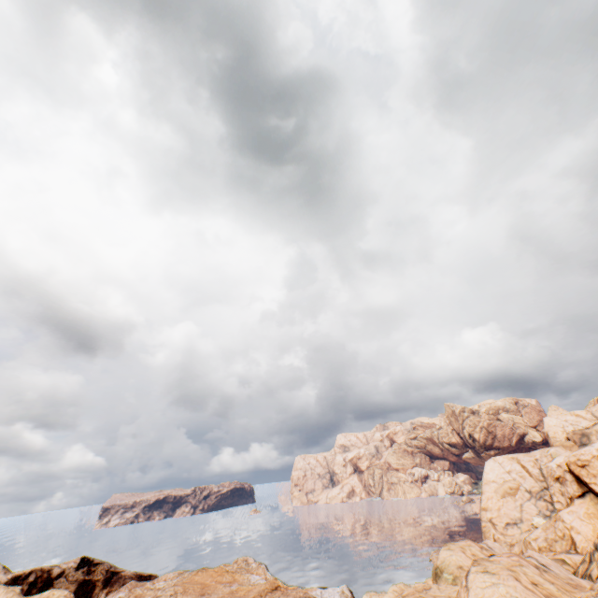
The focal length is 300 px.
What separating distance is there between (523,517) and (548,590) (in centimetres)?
6509

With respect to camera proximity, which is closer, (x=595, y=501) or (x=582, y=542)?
(x=582, y=542)

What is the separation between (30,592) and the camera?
2208 inches

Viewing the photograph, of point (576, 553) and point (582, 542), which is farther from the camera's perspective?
point (582, 542)

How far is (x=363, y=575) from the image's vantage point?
66438mm

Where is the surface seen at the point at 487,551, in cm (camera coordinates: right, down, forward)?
(2948, 3957, 4681)

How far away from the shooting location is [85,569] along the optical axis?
64250mm

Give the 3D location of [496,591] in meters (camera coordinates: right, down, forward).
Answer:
(16.13, 23.91, 24.41)

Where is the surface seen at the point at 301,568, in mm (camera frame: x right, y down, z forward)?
(583, 67223, 74562)

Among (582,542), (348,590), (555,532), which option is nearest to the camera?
(348,590)

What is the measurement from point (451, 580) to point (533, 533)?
1409 inches

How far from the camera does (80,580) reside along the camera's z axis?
62094 millimetres

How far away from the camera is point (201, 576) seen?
3812 cm

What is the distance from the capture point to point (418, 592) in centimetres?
3678

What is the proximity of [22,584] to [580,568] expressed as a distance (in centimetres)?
8874

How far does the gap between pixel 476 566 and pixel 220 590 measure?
1117 inches

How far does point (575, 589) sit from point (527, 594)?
22.7ft

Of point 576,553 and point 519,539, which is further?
point 519,539

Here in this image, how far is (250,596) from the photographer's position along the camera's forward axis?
33.5 meters

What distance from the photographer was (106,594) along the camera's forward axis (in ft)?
210

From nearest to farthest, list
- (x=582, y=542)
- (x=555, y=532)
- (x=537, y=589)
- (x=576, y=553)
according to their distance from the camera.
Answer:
(x=537, y=589) → (x=576, y=553) → (x=582, y=542) → (x=555, y=532)

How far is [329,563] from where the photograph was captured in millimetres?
75688

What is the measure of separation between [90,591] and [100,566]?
4.72 meters
